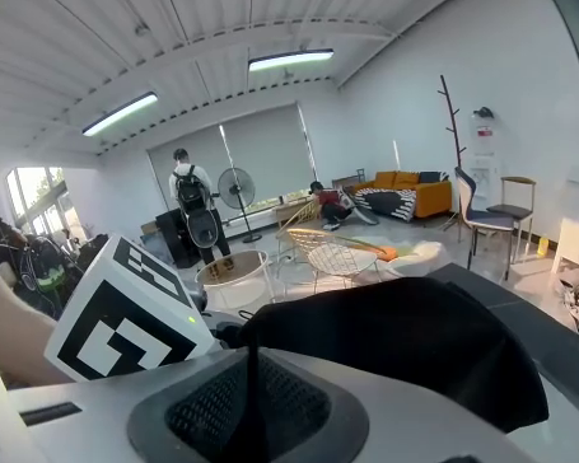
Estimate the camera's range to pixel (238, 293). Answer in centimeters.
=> roughly 132.2 centimeters
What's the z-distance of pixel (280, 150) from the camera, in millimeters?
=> roughly 4099 millimeters
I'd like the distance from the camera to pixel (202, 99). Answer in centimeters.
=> roughly 319.6 centimeters
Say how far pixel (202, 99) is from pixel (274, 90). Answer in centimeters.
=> roughly 150.2 centimeters
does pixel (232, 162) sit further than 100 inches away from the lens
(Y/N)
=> Y
